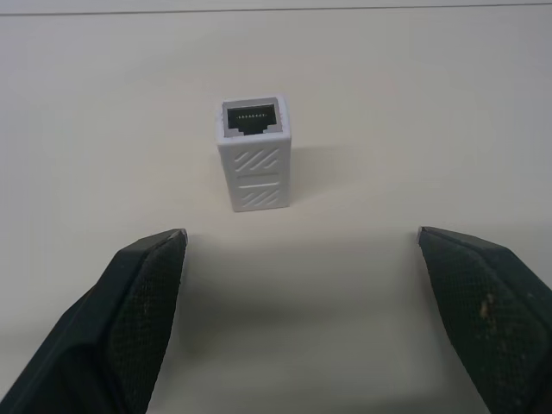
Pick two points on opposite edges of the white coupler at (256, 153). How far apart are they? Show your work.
True size ≈ 1.8 cm
Edge pixels: (221, 157), (290, 151)
Size in the image = √((290 − 221)² + (157 − 151)²) = 69 px
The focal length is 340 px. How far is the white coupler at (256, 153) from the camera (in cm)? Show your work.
Distance = focal length × true size / size in the image = 340 × 1.8 / 69 = 8.9 cm
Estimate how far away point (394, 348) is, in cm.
9.2
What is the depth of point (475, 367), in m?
0.071
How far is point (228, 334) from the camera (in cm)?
9.2
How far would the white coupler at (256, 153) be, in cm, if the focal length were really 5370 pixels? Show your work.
Distance = focal length × true size / size in the image = 5370 × 1.8 / 69 = 140.1 cm
